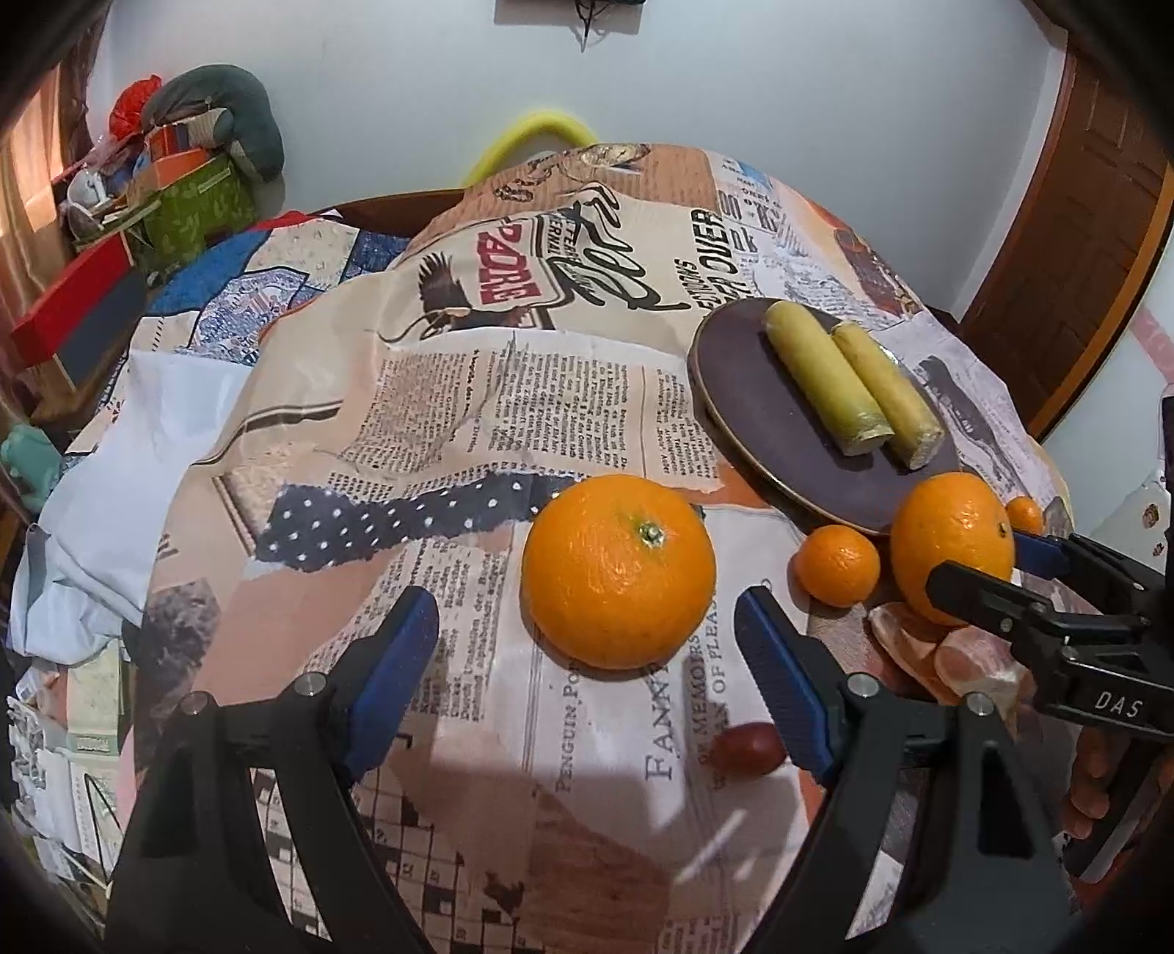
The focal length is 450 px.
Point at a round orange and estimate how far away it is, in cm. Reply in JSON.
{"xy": [617, 558], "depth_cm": 12.3}
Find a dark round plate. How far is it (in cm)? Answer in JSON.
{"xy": [752, 398], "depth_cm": 23.4}
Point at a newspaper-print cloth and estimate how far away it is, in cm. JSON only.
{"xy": [544, 806], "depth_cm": 11.0}
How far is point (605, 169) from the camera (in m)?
0.47
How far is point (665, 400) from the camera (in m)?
0.23
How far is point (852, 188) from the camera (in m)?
1.25
